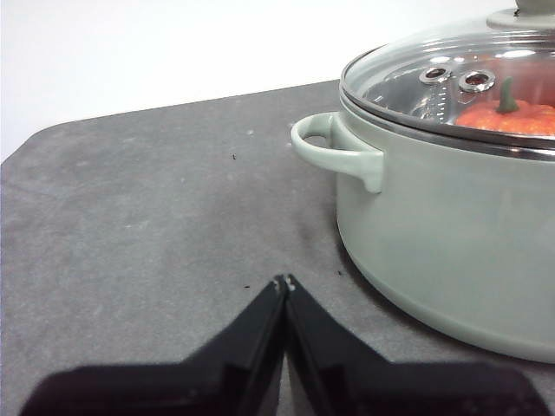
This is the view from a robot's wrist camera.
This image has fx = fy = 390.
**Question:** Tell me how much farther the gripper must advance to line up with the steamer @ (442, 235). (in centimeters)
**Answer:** about 6.0 cm

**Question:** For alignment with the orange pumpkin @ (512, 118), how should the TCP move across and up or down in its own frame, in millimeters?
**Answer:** right 148 mm; up 37 mm

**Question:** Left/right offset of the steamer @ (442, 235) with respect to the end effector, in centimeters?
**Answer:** right 7.7 cm

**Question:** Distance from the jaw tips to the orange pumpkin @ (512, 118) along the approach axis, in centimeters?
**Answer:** about 14.6 cm

